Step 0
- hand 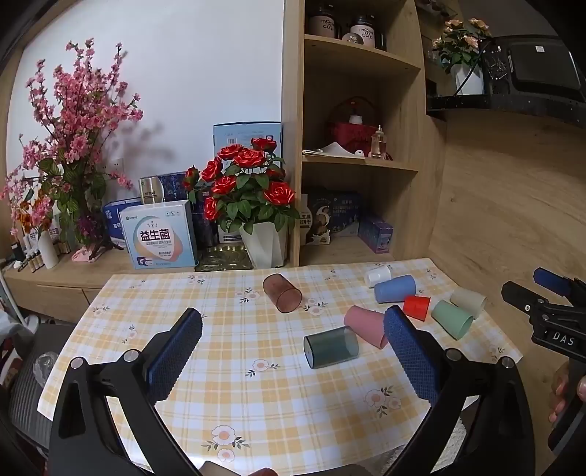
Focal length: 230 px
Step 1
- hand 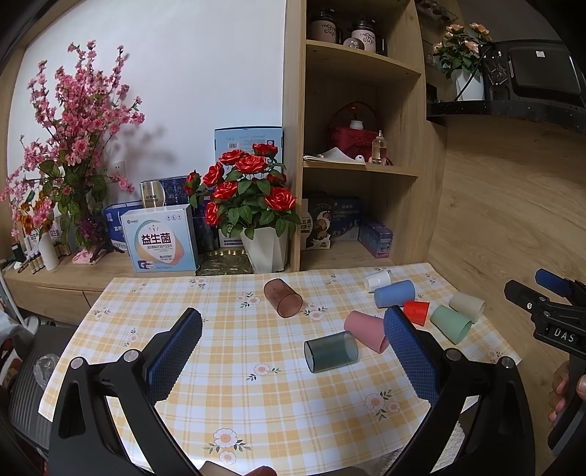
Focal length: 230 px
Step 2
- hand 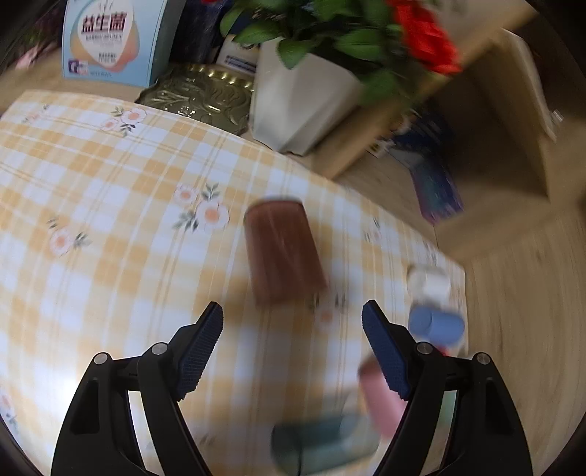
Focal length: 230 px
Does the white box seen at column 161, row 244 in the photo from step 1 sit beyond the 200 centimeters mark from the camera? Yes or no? no
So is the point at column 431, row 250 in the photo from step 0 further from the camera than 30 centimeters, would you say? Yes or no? yes
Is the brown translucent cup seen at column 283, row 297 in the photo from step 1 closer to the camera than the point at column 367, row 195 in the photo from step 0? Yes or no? yes
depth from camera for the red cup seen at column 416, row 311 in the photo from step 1 48.5 centimeters
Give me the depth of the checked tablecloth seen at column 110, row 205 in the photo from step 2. 17.7 centimeters
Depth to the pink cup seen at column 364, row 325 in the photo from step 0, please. 43.2 centimeters
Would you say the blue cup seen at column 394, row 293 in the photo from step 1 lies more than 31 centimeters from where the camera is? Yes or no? yes
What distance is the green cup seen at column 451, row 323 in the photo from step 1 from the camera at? 42.5 centimeters
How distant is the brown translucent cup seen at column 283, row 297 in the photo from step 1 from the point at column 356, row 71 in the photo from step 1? 81.4 centimeters
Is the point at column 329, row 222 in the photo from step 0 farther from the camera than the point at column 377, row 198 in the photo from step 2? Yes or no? yes
